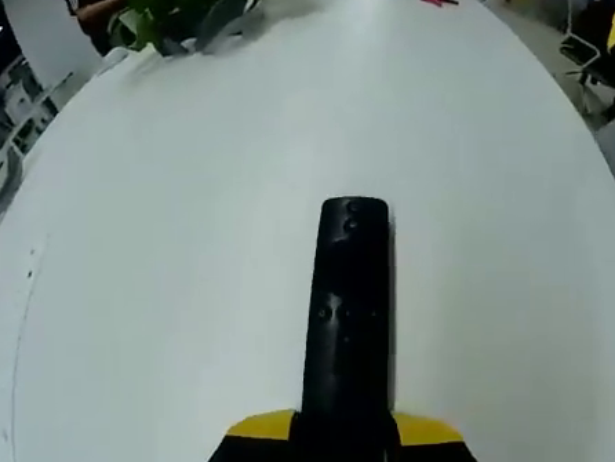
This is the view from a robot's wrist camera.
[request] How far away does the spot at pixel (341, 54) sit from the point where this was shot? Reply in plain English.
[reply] In this image, the depth of the spot at pixel (341, 54) is roughly 0.297 meters.
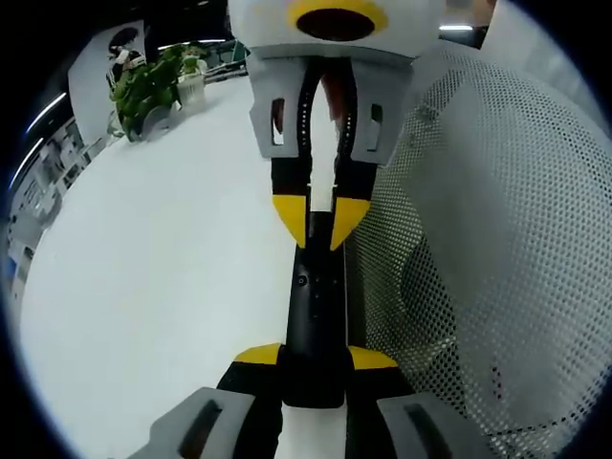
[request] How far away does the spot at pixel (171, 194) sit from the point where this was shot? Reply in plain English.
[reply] In this image, the depth of the spot at pixel (171, 194) is roughly 0.213 meters.
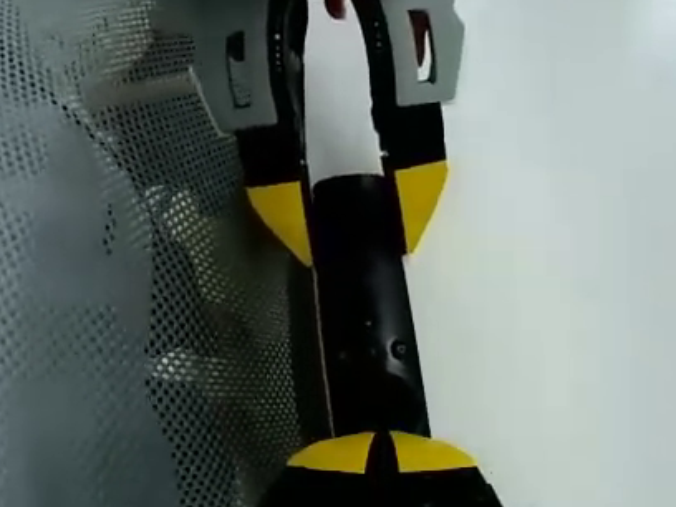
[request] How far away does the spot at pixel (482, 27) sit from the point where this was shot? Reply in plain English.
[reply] In this image, the depth of the spot at pixel (482, 27) is roughly 0.236 meters.
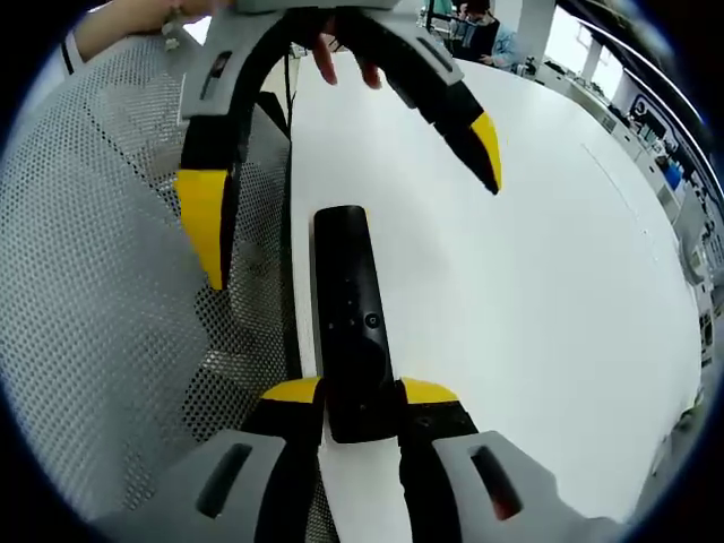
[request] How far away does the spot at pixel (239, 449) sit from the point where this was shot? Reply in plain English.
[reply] In this image, the depth of the spot at pixel (239, 449) is roughly 0.049 meters.
